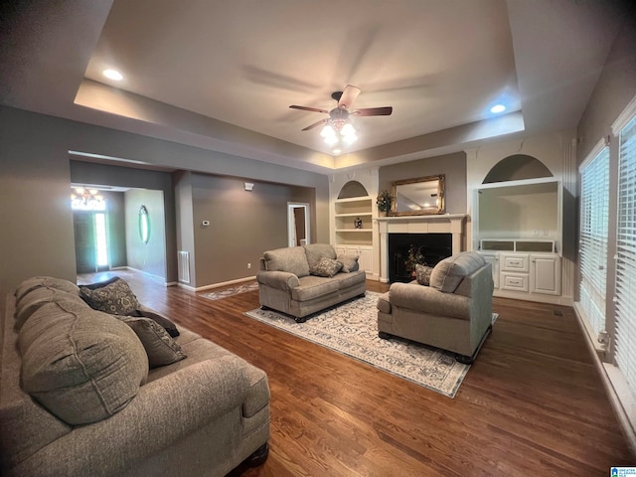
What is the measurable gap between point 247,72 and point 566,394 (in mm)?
4058

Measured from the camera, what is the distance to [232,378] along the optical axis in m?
1.31

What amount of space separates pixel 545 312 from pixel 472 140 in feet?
9.18

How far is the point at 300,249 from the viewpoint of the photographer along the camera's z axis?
14.7 feet

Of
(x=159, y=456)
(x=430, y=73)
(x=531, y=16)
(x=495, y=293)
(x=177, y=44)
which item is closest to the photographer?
(x=159, y=456)

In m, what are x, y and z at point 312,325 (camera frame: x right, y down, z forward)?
(-0.07, 1.14, 3.43)

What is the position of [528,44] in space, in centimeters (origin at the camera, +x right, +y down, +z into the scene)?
(162, -150, 203)

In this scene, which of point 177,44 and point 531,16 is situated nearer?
point 531,16

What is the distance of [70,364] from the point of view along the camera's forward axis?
898mm

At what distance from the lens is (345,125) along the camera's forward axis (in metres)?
3.30

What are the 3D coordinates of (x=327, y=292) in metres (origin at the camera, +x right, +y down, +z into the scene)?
(0.14, 0.79, 3.82)

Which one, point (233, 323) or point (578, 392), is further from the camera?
point (233, 323)

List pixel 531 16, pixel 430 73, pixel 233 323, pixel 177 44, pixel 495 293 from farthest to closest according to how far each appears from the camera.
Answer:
pixel 495 293
pixel 233 323
pixel 430 73
pixel 177 44
pixel 531 16

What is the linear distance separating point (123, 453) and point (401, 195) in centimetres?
566

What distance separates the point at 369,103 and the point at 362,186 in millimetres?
3161

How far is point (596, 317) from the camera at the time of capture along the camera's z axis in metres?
2.73

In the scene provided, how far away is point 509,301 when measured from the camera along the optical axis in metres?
4.24

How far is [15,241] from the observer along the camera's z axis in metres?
2.98

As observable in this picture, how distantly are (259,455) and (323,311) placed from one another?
2.43 metres

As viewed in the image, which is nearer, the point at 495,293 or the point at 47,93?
the point at 47,93

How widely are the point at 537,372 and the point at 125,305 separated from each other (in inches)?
143

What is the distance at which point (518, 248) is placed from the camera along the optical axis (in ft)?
15.1

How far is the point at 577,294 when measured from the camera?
3758 millimetres
